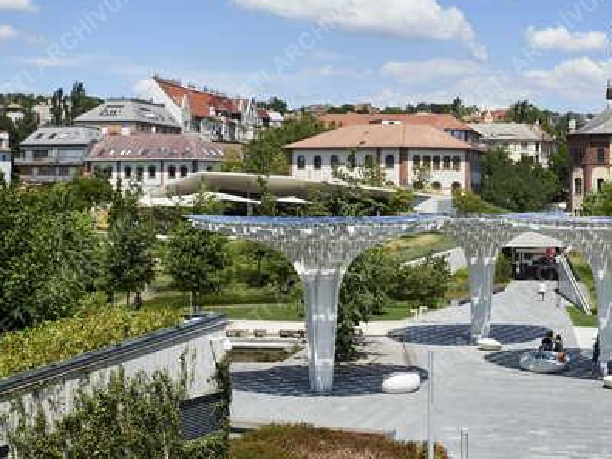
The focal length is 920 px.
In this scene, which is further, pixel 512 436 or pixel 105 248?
pixel 105 248

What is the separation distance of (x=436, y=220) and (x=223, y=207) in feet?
169

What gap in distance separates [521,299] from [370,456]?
31268 mm

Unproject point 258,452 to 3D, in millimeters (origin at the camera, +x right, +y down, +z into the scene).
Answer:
(-1014, 5131, 21651)

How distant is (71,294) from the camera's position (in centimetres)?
2508

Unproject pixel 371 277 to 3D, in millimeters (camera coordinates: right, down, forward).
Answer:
(2653, 1910, 36519)

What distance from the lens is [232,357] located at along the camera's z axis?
119 feet

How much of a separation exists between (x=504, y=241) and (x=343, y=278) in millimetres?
7584

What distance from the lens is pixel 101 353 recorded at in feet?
59.9

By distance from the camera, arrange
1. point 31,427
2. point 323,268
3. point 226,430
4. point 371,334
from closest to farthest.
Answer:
1. point 31,427
2. point 226,430
3. point 323,268
4. point 371,334

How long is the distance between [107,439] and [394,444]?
6.96 m

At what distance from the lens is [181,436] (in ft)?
65.7

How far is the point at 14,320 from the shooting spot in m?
23.2

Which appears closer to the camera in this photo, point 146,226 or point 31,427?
point 31,427

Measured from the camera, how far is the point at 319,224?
27684 mm

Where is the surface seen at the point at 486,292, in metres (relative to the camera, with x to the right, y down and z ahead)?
(7.54, 2.67, 37.83)

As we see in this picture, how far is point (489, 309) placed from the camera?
123ft

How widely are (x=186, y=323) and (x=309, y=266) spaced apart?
824 centimetres

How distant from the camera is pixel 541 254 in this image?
198ft

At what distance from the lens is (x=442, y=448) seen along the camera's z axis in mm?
21991

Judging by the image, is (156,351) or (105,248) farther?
(105,248)

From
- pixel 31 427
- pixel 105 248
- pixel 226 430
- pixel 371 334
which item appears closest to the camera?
pixel 31 427

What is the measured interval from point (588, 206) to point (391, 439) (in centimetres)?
3546
